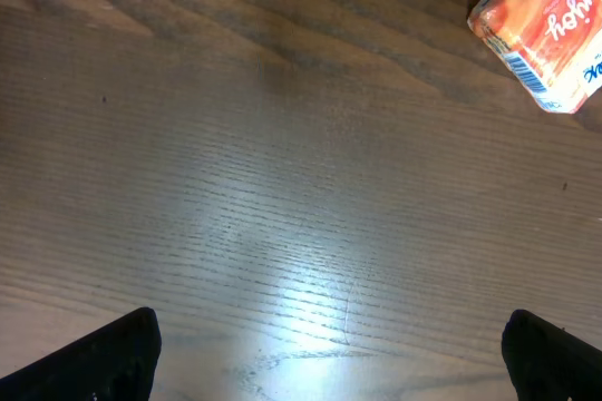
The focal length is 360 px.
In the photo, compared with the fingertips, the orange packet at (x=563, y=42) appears higher.
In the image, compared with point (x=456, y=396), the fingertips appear higher.
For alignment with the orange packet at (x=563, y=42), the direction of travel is right.
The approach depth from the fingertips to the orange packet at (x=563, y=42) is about 0.121 m.
